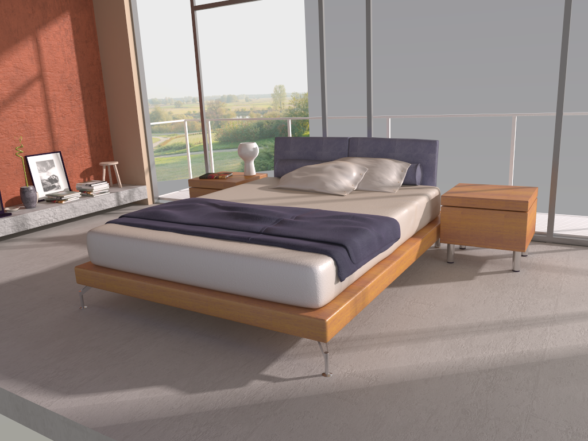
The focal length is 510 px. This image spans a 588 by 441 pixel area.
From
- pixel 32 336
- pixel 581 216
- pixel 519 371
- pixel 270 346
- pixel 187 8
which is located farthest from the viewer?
pixel 187 8

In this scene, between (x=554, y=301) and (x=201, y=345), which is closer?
(x=201, y=345)

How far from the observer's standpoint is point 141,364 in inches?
109

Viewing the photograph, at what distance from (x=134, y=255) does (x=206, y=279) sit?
0.59 metres

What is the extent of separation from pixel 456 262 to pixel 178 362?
7.92 feet

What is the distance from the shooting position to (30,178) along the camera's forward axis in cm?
607

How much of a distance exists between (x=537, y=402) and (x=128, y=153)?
19.5 feet

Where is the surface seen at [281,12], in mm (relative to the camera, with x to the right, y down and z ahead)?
(-573, -9635, 23636)

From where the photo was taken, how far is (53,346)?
304 centimetres

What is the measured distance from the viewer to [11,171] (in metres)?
5.87

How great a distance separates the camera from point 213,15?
2267 centimetres

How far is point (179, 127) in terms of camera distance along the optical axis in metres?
23.2

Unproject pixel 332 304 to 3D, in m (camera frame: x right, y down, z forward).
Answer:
(0.20, 0.44, 2.69)

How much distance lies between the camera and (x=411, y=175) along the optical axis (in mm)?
4346

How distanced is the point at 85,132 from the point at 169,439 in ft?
17.8

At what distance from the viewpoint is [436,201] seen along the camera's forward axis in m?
4.20

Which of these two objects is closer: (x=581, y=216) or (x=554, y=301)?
(x=554, y=301)

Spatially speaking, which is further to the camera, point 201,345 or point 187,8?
point 187,8

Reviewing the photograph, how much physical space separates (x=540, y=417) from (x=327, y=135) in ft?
12.2

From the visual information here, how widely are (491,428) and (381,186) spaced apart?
239cm

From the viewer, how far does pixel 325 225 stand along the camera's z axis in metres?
3.11

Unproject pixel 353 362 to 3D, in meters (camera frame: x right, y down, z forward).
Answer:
(0.31, 0.75, 2.70)

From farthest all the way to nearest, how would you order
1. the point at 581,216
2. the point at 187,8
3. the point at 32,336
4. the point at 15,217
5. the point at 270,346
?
the point at 187,8, the point at 15,217, the point at 581,216, the point at 32,336, the point at 270,346
